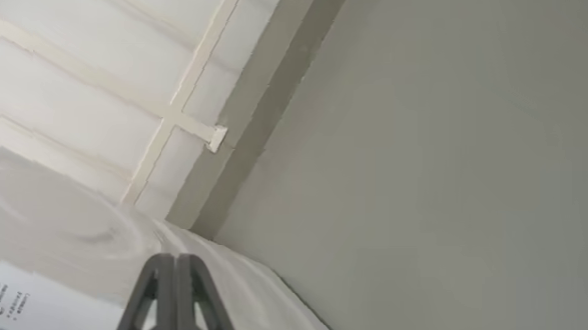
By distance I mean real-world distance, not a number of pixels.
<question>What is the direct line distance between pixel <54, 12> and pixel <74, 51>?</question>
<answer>It comes to 10.2 centimeters.</answer>
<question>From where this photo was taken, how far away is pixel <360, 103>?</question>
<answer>About 96.4 centimeters.</answer>
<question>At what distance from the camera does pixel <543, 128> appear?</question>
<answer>That's 63.5 centimeters.</answer>
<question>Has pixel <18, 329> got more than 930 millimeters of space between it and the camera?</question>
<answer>No.</answer>
